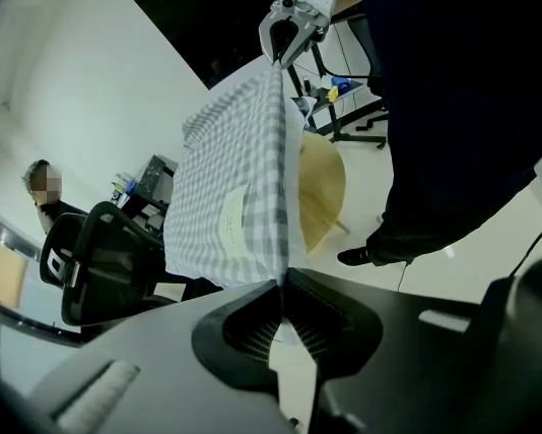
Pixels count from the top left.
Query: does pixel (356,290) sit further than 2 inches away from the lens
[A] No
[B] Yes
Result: B
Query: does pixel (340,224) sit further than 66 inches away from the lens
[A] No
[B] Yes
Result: A
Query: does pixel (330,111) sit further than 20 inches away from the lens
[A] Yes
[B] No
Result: A
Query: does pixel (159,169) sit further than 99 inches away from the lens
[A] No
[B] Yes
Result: A
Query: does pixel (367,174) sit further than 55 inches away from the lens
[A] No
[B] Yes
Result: A
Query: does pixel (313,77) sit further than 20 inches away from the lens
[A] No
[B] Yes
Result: B
